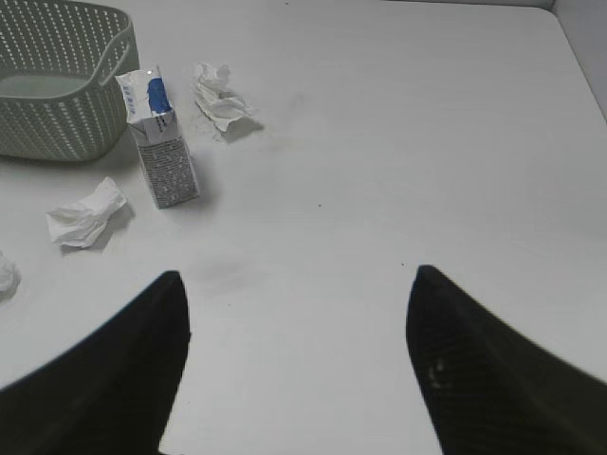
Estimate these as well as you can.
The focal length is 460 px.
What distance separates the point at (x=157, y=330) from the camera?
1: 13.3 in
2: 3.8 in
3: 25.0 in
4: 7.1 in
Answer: 2
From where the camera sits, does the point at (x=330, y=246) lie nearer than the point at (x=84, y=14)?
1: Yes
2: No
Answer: 1
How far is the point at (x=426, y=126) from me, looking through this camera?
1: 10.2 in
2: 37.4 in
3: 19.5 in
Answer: 3
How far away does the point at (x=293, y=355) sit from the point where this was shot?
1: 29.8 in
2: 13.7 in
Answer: 2
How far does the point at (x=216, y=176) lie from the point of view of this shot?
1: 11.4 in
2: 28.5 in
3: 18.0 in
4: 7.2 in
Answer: 3
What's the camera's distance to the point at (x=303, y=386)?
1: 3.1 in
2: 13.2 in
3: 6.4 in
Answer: 2
